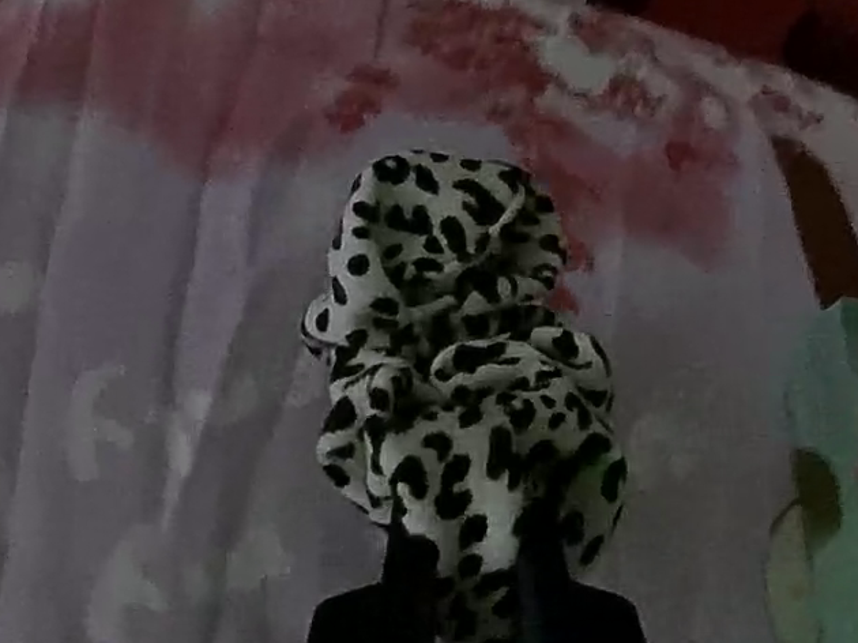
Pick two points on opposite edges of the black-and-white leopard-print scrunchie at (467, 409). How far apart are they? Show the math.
Physical size ≈ 5.0 cm
Opposite edges: (326, 422), (608, 373)
Size in pixels = √((608 − 326)² + (422 − 373)²) = 286 px
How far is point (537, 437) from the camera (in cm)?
12.6
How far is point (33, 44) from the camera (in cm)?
21.5
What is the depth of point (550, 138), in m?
0.27
